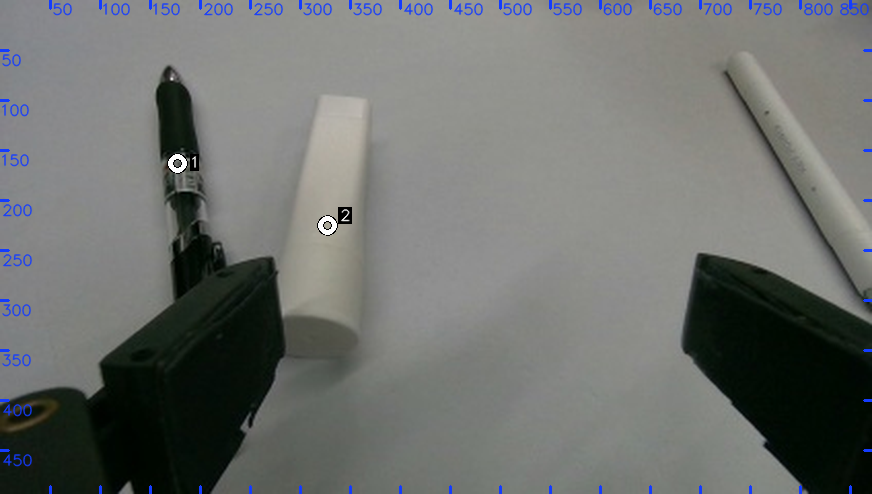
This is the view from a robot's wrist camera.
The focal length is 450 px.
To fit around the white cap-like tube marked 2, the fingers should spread 20 millimeters.
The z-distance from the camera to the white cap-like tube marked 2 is 125 millimeters.
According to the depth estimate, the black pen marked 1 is 144 millimeters from the camera.
